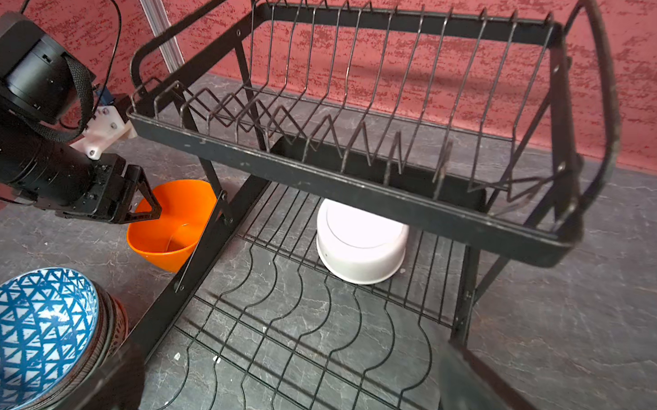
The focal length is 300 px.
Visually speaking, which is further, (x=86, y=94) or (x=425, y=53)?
(x=425, y=53)

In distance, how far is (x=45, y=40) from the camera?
212mm

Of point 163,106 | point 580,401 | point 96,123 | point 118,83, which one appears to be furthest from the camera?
point 118,83

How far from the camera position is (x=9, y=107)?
210mm

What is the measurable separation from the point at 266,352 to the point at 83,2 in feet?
2.358

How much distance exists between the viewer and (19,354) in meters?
0.256

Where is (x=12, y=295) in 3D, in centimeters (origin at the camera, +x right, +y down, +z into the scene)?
(-30.5, 8.2, 25.6)

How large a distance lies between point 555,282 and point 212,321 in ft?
1.296

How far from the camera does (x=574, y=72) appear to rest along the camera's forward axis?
0.455m

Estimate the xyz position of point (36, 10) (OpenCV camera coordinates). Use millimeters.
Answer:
(-536, -335, 472)

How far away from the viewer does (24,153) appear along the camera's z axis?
0.225m

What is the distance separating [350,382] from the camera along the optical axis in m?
0.305

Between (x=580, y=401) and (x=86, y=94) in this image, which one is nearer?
(x=86, y=94)

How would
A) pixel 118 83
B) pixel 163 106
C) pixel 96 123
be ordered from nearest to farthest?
pixel 163 106
pixel 96 123
pixel 118 83

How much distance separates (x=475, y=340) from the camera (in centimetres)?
35.2

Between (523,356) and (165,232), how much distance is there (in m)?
0.450

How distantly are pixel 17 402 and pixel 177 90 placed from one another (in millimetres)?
284

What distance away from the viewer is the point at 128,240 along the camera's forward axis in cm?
33.9

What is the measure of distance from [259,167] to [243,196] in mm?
239

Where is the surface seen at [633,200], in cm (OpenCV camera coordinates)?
(39.2, -0.7, 45.6)

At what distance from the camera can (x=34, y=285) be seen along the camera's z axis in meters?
0.266

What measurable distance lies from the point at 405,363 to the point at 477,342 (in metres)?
0.088

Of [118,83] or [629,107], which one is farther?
[118,83]
